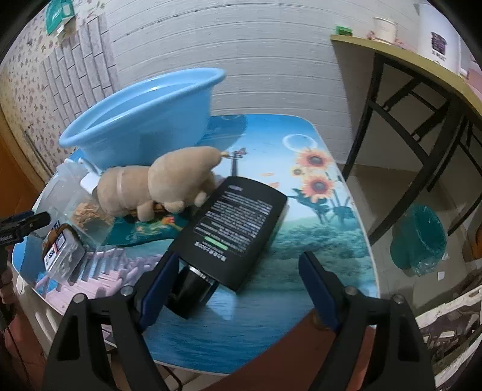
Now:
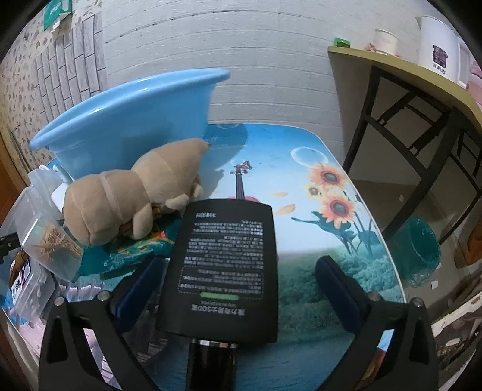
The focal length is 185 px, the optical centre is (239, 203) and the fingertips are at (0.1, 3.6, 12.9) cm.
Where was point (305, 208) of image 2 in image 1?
[287, 185]
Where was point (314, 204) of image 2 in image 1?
[296, 182]
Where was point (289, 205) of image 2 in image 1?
[274, 183]
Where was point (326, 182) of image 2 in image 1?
[311, 164]
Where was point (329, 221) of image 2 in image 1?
[307, 197]
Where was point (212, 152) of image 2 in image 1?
[214, 141]
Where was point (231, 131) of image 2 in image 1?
[233, 122]
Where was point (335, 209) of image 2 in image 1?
[315, 187]
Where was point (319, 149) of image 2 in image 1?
[310, 136]
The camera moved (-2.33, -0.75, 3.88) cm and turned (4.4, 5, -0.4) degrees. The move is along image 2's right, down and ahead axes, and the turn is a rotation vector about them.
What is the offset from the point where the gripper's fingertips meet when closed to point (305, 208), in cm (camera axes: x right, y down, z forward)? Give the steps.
Same point in image 1: (287, 185)
Lens distortion: small
Without the rotation = (287, 185) rotated by (-4.4, -5, 0.4) degrees = (270, 200)
Disparity in x = 270 - 305 = -35 px
Pixels from centre = 270 - 239 = 31 px
Depth = (focal length * move right - pixels from centre * move ahead) / disparity = (185 * (-2.33) - 31 * 3.88) / (-35) = (-431.05 - 120.28) / (-35) = -551.33 / (-35) = 15.8 cm
Right of the camera ≈ 5.8 cm
Down from the camera ≈ 0.5 cm
Offset = (right, down, depth) - fingertips = (5.8, 0.5, 15.8) - (0.1, 3.6, 12.9) = (5.7, -3.1, 2.9) cm
Is that point where the fingertips would close? no
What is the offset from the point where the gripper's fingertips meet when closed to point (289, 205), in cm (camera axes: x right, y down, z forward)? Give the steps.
Same point in image 1: (274, 183)
Lens distortion: small
Without the rotation = (274, 183) rotated by (-4.4, -5, 0.4) degrees = (257, 198)
Disparity in x = 257 - 289 = -32 px
Pixels from centre = 257 - 239 = 18 px
Depth = (focal length * move right - pixels from centre * move ahead) / disparity = (185 * (-2.33) - 18 * 3.88) / (-32) = (-431.05 - 69.84) / (-32) = -500.89 / (-32) = 15.7 cm
Right of the camera ≈ 4.4 cm
Down from the camera ≈ 0.2 cm
Offset = (right, down, depth) - fingertips = (4.4, 0.2, 15.7) - (0.1, 3.6, 12.9) = (4.3, -3.4, 2.8) cm
Is that point where the fingertips would close? no
